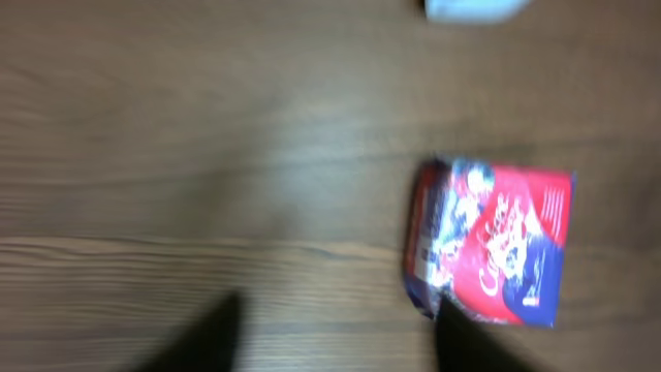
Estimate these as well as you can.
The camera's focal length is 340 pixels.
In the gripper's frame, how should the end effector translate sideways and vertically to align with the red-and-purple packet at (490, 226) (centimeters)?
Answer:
12.3 centimeters right / 6.9 centimeters down
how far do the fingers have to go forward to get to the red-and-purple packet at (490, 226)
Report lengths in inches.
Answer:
approx. 5.8 inches
